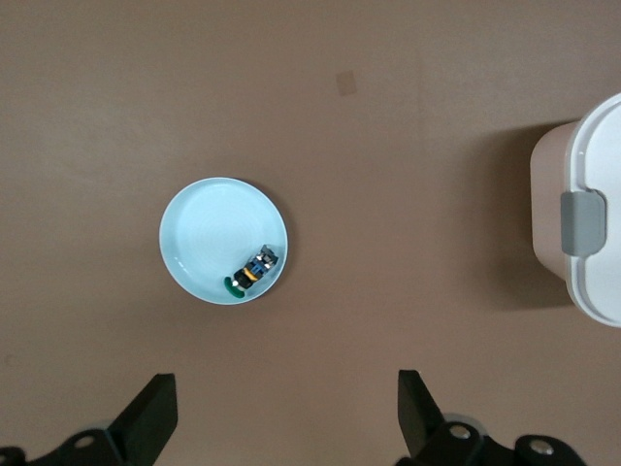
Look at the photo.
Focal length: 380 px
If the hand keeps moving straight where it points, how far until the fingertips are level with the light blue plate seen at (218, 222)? 38.6cm.
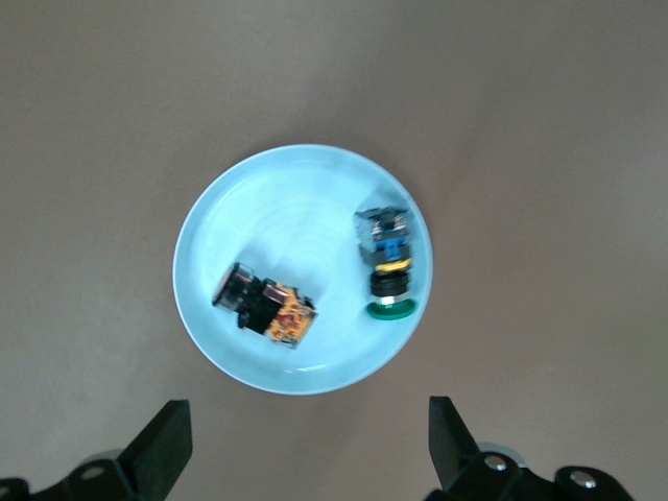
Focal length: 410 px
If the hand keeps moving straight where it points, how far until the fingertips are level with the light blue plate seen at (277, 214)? 13.5cm.
